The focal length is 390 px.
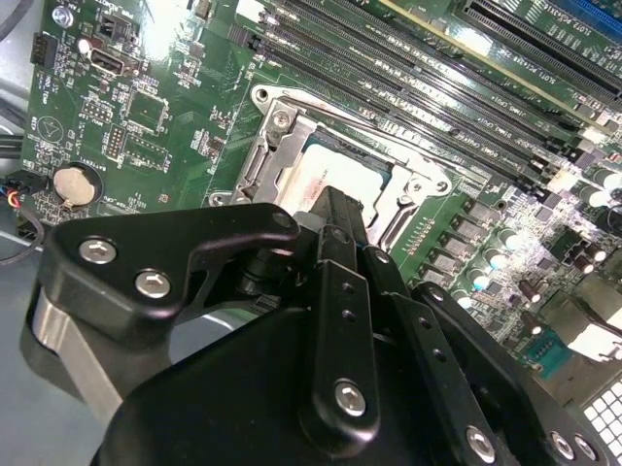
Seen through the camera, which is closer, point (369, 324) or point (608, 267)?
point (369, 324)

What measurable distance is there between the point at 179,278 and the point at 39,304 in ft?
0.086

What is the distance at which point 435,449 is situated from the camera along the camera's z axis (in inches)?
2.66

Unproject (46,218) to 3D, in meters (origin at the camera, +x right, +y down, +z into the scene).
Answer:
(-0.141, -0.006, 0.204)

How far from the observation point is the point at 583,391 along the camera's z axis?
0.656 feet

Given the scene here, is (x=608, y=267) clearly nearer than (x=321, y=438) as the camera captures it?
No

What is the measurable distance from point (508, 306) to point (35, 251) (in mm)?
260

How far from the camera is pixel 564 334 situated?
195mm

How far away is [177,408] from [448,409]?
0.158 ft

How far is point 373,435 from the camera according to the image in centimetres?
6.2

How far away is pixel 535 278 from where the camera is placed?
20.8 cm

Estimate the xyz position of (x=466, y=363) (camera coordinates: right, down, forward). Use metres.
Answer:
(0.043, 0.037, 0.105)

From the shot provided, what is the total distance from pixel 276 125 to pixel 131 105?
6.8cm

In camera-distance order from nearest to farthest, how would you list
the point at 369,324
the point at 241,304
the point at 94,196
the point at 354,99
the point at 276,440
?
the point at 276,440 → the point at 369,324 → the point at 241,304 → the point at 354,99 → the point at 94,196

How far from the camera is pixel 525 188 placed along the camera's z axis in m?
0.177

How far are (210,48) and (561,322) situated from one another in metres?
0.219

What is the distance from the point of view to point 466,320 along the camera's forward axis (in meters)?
0.115

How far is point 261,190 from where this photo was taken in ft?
0.606

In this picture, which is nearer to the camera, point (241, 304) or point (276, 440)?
point (276, 440)

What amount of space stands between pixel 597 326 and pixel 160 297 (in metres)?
0.205

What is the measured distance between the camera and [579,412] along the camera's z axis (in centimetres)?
19.9

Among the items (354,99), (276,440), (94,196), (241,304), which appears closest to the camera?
(276,440)

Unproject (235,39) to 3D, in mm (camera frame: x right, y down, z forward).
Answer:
(-28, -73, 146)
